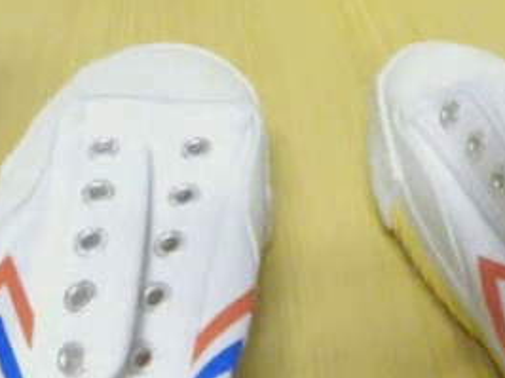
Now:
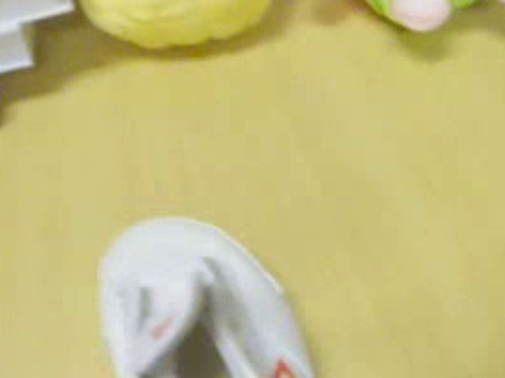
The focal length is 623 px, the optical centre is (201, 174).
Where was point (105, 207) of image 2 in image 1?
[327, 45]
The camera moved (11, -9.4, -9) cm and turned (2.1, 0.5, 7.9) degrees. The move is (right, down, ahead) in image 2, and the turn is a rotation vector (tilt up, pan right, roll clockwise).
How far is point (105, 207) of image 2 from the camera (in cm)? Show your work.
In image 1: (327, 45)
Lens distortion: too large to triangulate
Depth ≈ 39.0 cm
